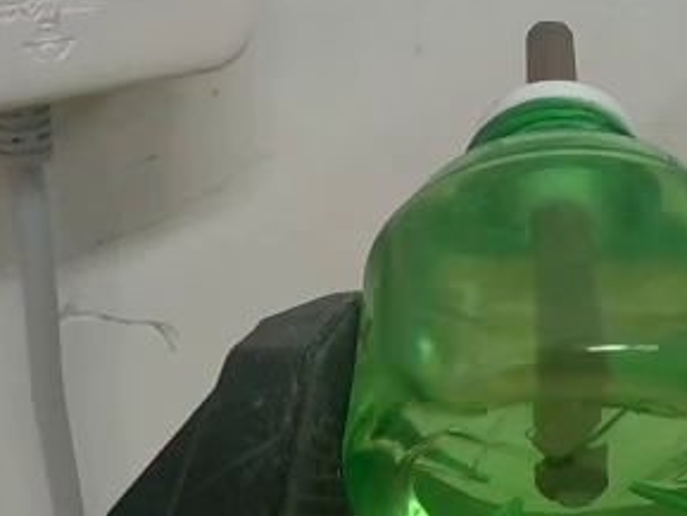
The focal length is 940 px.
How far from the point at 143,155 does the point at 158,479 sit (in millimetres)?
163

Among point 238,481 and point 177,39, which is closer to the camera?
point 238,481

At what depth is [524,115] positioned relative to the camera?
0.11 meters

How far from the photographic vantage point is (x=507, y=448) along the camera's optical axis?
0.08 m

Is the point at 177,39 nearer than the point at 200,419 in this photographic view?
No

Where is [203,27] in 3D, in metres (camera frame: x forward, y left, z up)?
(0.183, 0.026, 0.043)

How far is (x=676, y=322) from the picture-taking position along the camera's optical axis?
7.5cm

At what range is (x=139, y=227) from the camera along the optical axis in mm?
232

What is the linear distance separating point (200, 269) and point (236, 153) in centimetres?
3.1

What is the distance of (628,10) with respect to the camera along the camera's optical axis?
1.098 feet

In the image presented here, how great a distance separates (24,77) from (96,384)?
97 millimetres

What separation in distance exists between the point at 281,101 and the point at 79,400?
0.291 ft

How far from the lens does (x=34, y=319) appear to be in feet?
0.72

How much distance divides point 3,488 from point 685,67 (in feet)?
0.96

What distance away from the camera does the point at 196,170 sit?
0.777ft

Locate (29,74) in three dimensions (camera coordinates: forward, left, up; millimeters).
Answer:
(166, 51, 30)

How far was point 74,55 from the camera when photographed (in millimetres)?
169

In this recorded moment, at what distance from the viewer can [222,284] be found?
10.08 inches

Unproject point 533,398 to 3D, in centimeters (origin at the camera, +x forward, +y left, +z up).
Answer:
(7.6, -1.6, -1.1)

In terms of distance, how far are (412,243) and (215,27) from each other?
109 millimetres
